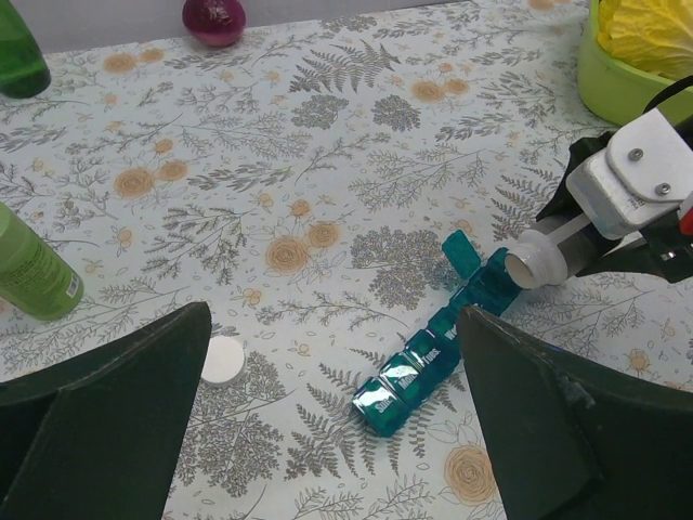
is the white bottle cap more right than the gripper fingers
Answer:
No.
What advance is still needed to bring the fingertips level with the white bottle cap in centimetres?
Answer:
7.5
